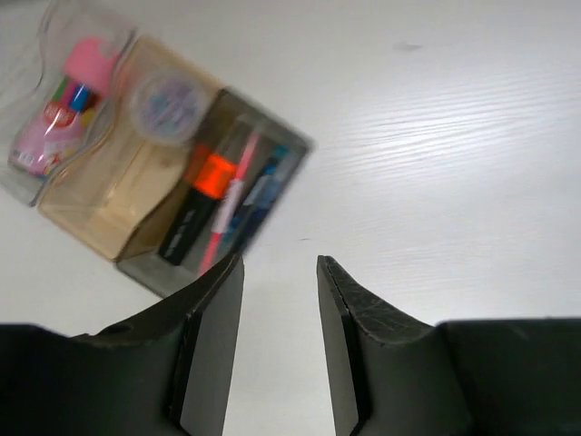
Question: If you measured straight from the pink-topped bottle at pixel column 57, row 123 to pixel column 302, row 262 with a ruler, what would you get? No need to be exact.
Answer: 240 mm

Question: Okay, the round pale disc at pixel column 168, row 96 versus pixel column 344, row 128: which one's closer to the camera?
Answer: the round pale disc at pixel column 168, row 96

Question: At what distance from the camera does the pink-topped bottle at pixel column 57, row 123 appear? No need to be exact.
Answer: 295 mm

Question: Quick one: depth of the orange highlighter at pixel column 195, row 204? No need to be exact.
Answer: 311 mm

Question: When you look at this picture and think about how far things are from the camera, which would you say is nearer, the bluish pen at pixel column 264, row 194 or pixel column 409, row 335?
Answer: pixel column 409, row 335

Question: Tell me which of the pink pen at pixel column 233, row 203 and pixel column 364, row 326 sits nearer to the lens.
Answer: pixel column 364, row 326

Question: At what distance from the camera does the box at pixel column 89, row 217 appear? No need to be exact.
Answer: 314 mm

